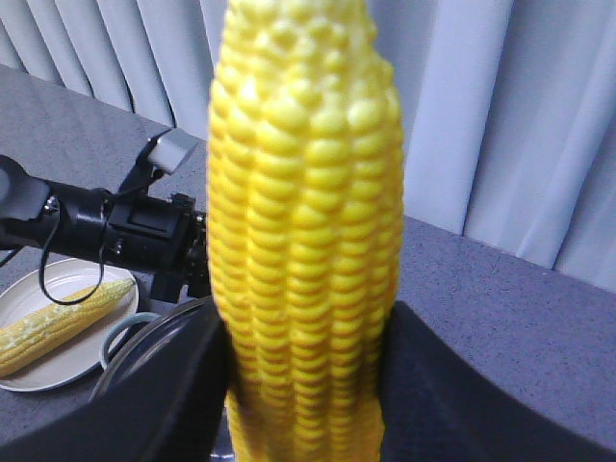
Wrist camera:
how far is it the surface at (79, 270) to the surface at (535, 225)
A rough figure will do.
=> 61 centimetres
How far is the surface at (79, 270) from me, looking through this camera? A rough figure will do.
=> 66 centimetres
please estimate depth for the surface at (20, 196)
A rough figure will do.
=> 37 centimetres
